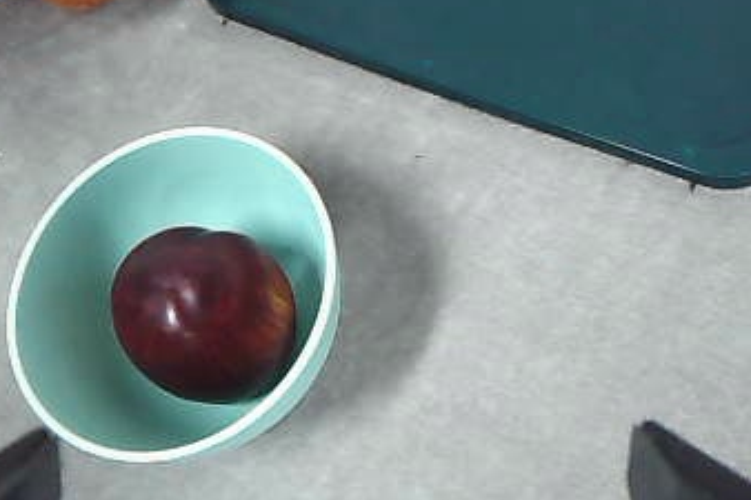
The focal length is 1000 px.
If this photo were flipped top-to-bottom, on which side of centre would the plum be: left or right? left
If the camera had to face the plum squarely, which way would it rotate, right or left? left
